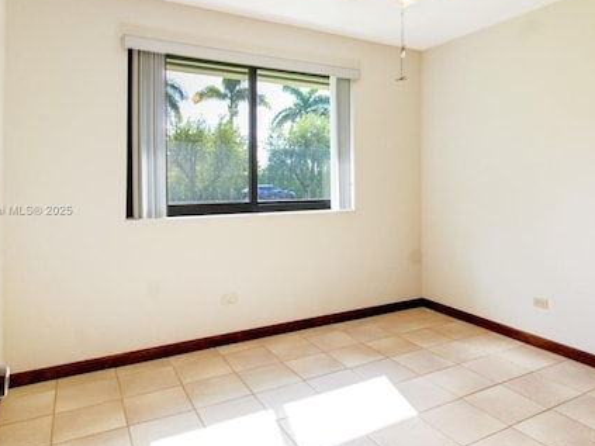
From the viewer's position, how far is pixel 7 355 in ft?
9.62

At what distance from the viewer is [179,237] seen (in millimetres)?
3356

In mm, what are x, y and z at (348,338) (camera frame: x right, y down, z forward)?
(418, 929, 3620)

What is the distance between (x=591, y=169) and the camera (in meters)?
2.85

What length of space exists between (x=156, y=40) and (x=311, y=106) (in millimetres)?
1371

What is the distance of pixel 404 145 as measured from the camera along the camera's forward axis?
425 cm

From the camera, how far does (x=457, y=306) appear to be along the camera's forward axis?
4.01 metres

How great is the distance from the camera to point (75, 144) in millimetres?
3025

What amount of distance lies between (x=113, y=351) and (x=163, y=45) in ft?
6.97

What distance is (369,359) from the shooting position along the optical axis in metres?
3.19

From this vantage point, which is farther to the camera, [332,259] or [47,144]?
[332,259]

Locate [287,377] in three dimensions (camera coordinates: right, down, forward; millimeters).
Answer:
(-54, 999, 2949)

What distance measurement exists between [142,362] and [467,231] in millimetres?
2791

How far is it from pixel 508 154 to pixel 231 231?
7.49 ft

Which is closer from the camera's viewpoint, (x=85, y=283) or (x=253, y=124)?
(x=85, y=283)

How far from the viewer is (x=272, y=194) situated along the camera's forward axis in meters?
3.82

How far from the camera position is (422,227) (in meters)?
4.38

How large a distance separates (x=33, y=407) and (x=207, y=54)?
8.20 ft

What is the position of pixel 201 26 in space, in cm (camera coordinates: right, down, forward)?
(-69, -145, 335)

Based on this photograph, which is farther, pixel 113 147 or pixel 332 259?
pixel 332 259

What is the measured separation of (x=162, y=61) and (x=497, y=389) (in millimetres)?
3112
